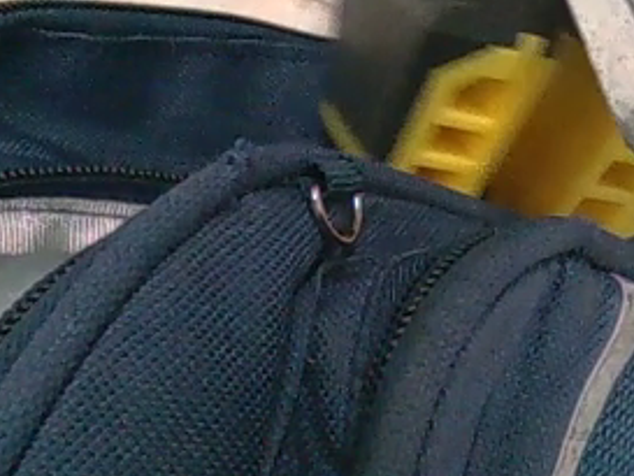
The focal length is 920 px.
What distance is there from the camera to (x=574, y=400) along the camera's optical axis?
12.3 centimetres

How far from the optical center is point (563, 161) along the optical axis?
0.178 meters

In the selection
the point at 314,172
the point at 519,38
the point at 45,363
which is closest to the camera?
the point at 45,363

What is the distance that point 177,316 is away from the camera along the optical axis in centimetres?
10.4

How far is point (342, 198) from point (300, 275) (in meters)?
0.014

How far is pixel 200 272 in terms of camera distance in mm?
108

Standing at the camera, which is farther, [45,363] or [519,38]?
[519,38]

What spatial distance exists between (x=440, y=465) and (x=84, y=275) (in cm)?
4.4

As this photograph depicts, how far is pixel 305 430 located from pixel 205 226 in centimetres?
2.7

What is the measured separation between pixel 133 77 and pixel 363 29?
6.5 centimetres

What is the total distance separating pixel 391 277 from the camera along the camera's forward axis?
0.119 meters

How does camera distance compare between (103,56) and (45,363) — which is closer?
(45,363)

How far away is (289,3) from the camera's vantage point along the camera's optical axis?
0.255 meters

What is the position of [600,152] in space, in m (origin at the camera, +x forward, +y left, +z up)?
(0.171, -0.054, 0.016)

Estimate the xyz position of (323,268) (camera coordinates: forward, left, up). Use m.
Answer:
(0.116, -0.001, -0.004)

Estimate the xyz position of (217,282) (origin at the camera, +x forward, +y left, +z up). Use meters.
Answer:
(0.108, 0.012, -0.005)

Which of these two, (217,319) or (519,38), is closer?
(217,319)

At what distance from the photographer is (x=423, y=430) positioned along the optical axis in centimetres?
9.9

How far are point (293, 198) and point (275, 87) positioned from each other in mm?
105

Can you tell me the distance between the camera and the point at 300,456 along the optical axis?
0.349ft

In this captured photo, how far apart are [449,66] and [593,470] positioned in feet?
0.225

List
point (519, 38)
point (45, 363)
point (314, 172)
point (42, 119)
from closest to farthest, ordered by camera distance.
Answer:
point (45, 363) < point (314, 172) < point (519, 38) < point (42, 119)

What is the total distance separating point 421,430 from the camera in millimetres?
99
